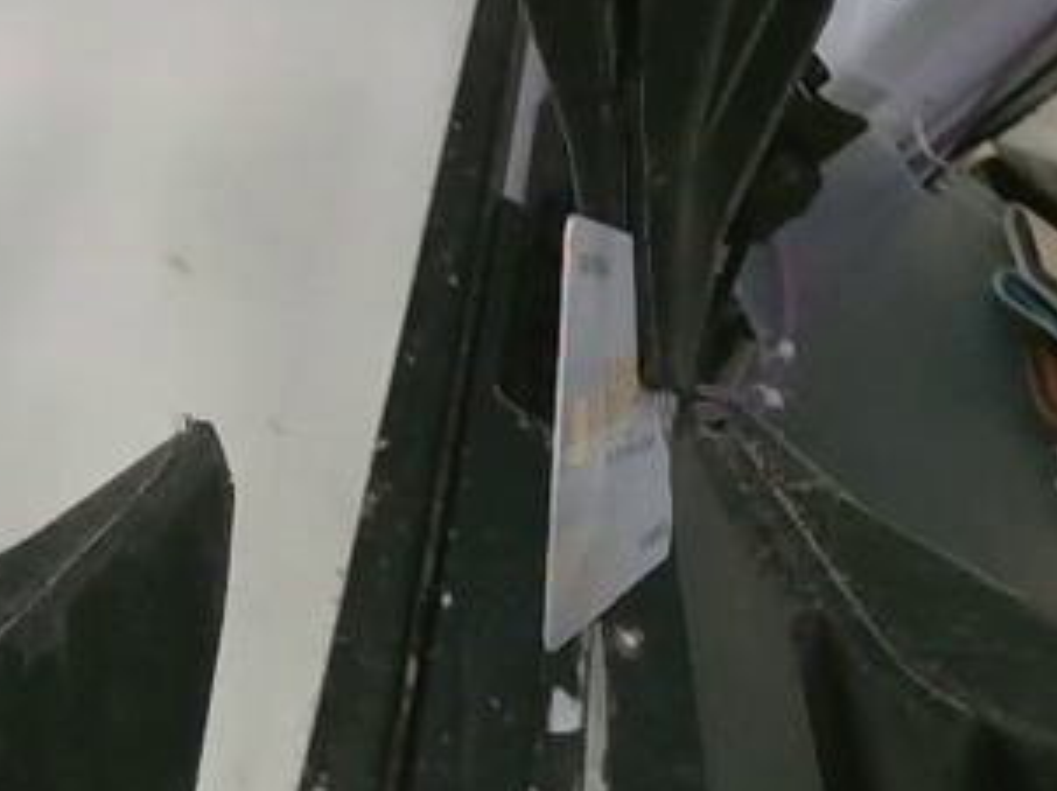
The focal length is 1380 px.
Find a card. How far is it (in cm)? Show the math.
Pixel: (610, 491)
Endpoints: (605, 609), (625, 235)
Apparent size = √((625 - 605)² + (609 - 235)²) = 375 px
Actual size ≈ 5.5 cm
Depth = focal length × actual size / apparent size = 1380 × 5.5 / 375 = 20.2 cm
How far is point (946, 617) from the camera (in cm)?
8.6
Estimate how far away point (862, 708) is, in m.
0.071
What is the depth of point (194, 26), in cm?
54.6
